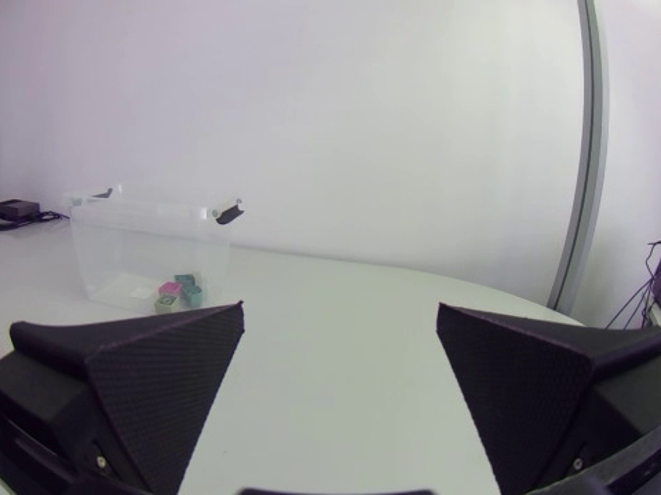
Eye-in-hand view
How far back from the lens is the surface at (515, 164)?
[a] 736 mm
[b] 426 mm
[a]
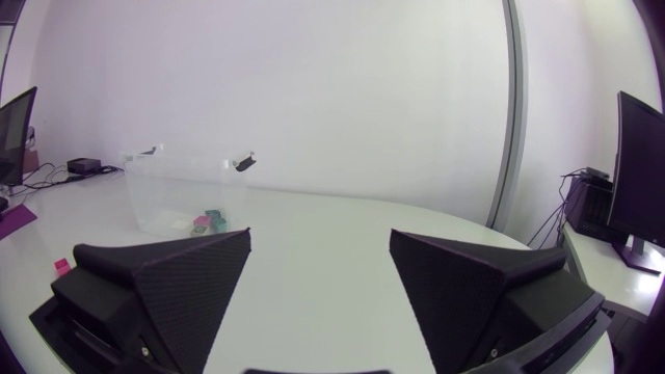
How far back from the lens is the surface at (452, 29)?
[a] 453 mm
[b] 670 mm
[b]
